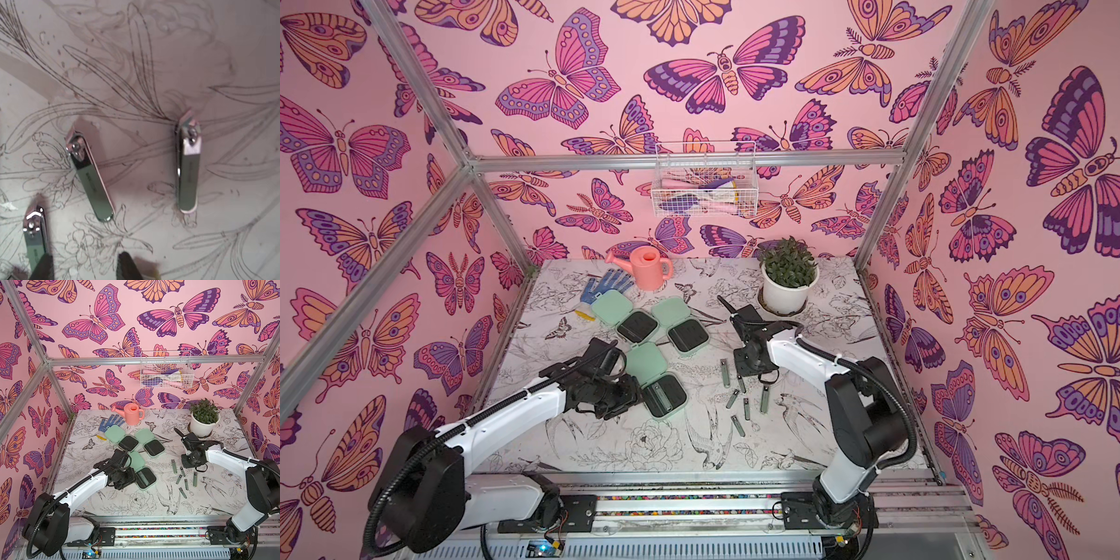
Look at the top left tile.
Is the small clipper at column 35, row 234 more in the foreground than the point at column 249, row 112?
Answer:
Yes.
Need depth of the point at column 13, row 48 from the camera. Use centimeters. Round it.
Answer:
Close to 11 centimeters.
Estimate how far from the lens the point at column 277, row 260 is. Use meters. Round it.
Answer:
Depth: 0.18 meters.
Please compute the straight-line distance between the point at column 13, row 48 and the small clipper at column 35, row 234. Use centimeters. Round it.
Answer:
approx 10 centimeters
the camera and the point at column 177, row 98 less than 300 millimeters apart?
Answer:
Yes.
